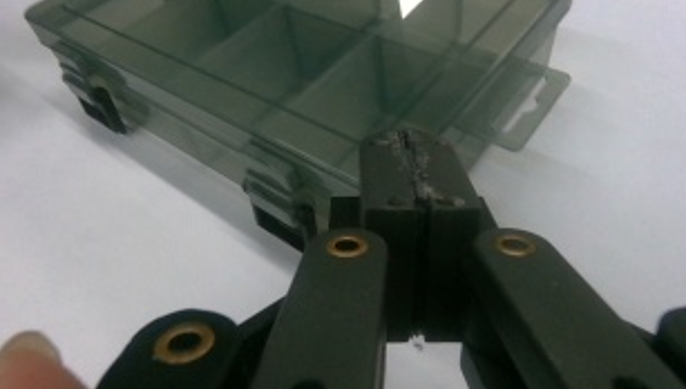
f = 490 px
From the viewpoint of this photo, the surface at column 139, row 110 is 8.0 inches away.
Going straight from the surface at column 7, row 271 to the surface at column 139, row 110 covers 3.0 inches.
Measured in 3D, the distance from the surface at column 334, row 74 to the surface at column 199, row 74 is 1.8 inches.
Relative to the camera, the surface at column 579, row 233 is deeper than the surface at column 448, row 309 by 3.1 inches.
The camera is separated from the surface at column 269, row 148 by 5.7 inches.
